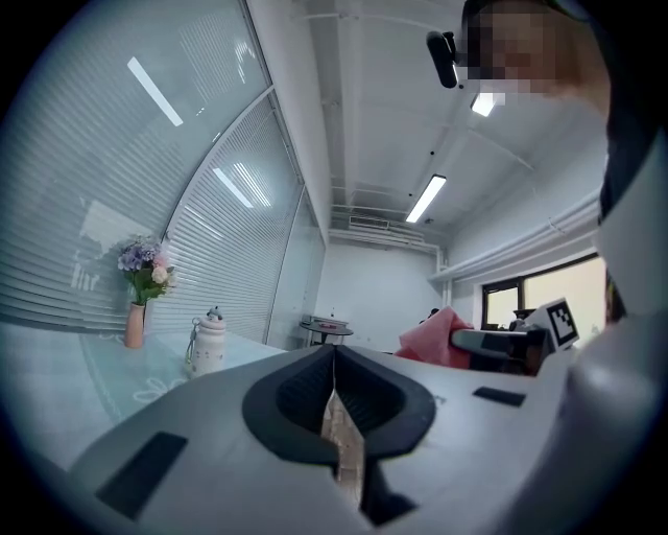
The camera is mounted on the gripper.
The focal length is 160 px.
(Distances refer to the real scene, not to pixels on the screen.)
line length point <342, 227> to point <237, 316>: 10.7 feet
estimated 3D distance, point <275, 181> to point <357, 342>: 11.0 feet
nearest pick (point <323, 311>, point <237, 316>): point <237, 316>
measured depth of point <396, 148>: 6.7 feet
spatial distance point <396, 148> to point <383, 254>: 7.7 feet
